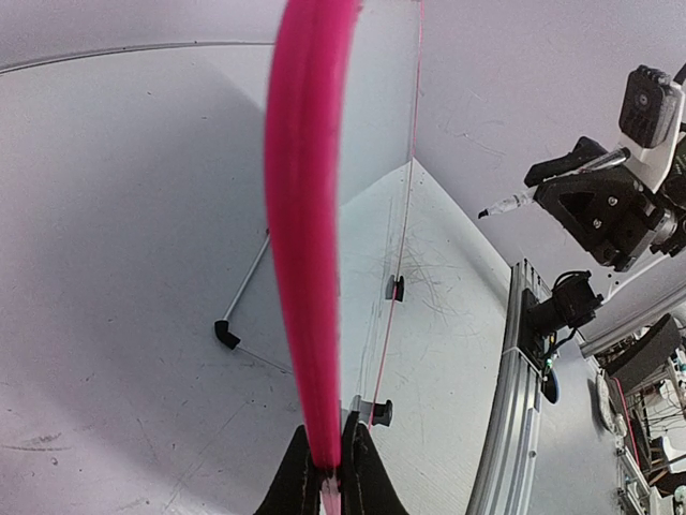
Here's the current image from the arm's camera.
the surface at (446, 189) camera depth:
774 mm
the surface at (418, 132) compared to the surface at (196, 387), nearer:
The surface at (196, 387)
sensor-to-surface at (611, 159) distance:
203 mm
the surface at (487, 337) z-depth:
521 mm
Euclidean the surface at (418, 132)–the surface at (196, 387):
681 mm
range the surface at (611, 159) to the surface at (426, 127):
569 mm
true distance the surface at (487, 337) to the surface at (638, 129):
403 mm
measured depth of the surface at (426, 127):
736 mm
